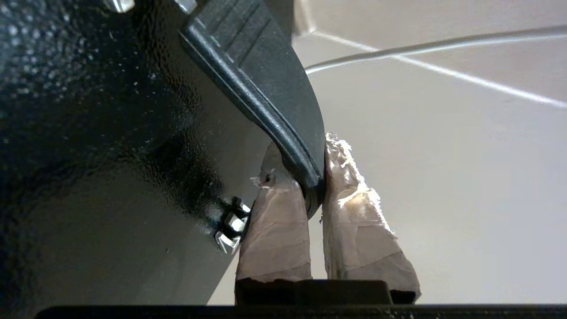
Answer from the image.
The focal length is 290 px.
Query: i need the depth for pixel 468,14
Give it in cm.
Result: 32.4 centimeters.
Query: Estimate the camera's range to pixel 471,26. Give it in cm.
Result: 34.1 centimeters.
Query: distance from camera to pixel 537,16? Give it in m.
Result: 0.292 meters.
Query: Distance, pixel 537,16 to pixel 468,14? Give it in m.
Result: 0.062 meters.
